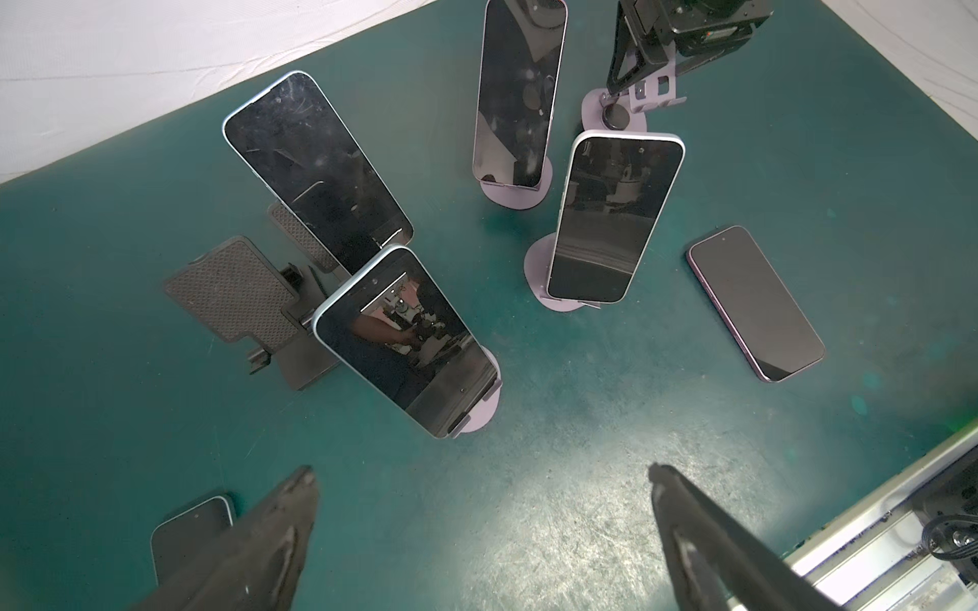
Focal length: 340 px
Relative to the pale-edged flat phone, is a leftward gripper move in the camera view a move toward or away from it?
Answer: Toward
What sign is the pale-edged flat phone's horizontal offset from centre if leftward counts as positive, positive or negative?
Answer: Positive
